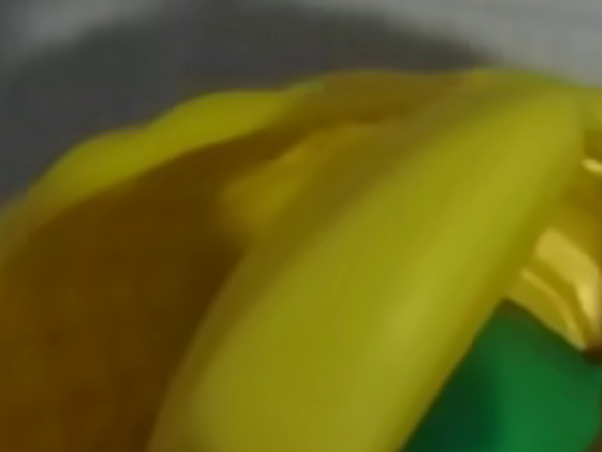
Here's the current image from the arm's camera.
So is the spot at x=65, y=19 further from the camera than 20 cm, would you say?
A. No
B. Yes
B
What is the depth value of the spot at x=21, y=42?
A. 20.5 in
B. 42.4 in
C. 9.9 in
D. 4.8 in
C
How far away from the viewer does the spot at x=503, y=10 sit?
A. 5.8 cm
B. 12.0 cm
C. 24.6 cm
C
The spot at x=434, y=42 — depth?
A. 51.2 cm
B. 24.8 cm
B
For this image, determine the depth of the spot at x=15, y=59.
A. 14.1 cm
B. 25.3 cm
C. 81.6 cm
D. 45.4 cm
B
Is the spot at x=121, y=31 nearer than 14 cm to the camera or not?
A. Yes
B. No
B
